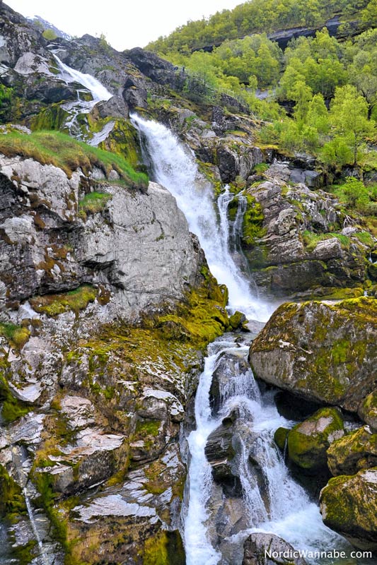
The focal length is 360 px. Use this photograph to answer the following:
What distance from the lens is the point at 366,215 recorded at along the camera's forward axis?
32.8 m

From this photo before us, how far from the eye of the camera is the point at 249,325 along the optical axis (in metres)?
19.0

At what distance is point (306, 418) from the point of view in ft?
37.5

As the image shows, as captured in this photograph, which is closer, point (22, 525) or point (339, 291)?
point (22, 525)

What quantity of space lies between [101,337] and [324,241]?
1740 cm

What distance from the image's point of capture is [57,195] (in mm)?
13703

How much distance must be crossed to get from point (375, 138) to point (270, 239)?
31.5m

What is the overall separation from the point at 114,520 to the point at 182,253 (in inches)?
495

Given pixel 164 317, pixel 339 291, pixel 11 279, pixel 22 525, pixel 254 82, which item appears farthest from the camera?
pixel 254 82

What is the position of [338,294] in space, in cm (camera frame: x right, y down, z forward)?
(960, 75, 2289)

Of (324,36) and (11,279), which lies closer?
(11,279)

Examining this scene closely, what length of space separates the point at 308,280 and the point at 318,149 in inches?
961

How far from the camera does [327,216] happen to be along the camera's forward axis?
2828 cm

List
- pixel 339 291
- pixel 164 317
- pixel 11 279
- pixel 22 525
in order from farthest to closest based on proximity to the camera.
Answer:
pixel 339 291, pixel 164 317, pixel 11 279, pixel 22 525

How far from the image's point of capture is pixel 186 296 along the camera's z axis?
1777cm

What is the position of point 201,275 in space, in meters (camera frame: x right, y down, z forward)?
(0.75, -0.41, 19.89)

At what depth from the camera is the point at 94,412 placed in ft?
33.3

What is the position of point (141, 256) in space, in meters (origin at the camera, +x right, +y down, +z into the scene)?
(-2.10, -1.19, 16.09)

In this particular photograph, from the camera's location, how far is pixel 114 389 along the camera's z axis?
10578mm

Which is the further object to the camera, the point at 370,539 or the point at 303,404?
the point at 303,404

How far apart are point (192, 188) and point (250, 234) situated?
704 cm

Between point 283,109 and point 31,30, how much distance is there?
38.1 metres

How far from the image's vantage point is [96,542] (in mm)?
7773
